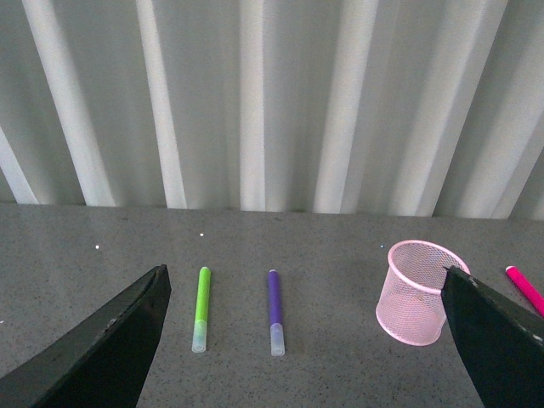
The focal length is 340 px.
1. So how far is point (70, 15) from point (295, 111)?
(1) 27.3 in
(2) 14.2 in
(2)
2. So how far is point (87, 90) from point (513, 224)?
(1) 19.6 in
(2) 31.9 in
(2)
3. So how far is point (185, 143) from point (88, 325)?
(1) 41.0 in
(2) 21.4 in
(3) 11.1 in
(2)
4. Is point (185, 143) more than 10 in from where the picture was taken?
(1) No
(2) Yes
(2)
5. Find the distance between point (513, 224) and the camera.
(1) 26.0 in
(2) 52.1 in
(1)
